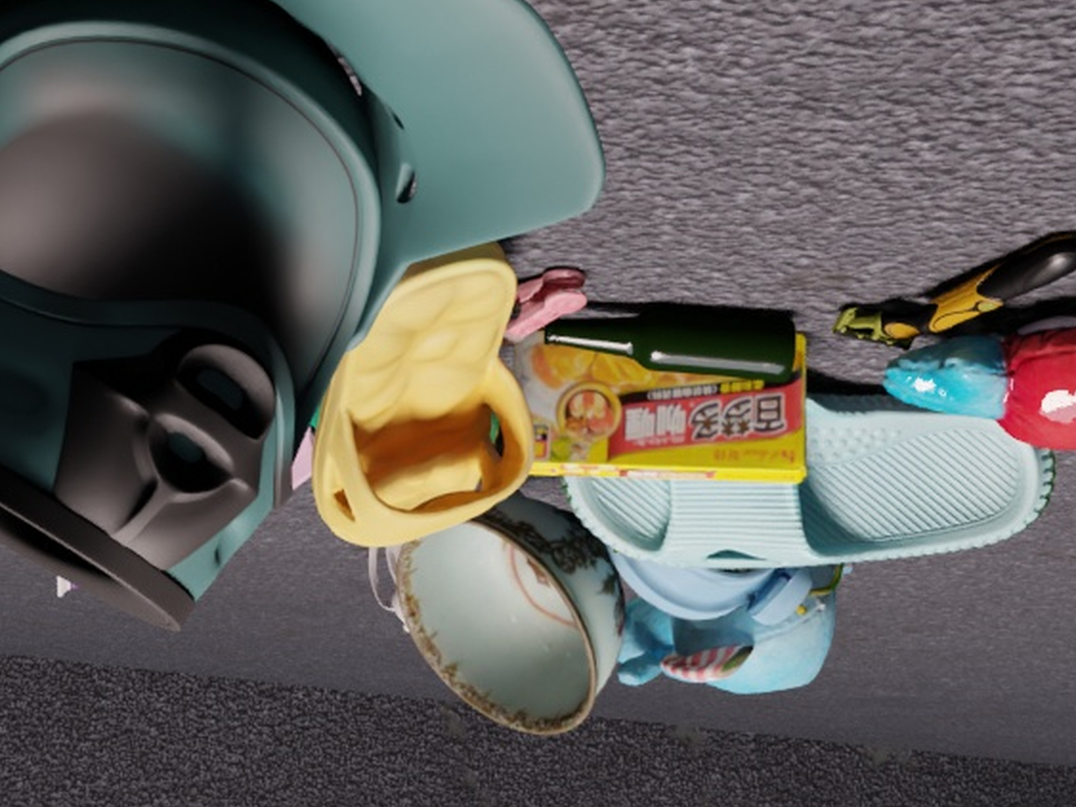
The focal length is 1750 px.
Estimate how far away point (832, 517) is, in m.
0.951
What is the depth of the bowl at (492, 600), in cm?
113.7
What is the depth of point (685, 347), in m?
0.863
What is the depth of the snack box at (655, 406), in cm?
91.6
